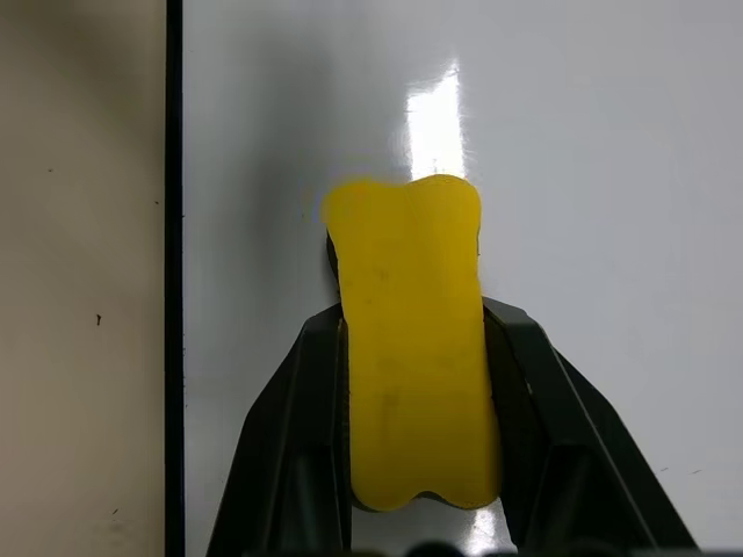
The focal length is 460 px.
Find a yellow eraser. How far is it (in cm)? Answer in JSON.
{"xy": [412, 337], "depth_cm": 8.4}
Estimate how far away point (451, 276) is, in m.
0.088
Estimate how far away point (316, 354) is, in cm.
7.5
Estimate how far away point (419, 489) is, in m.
0.075
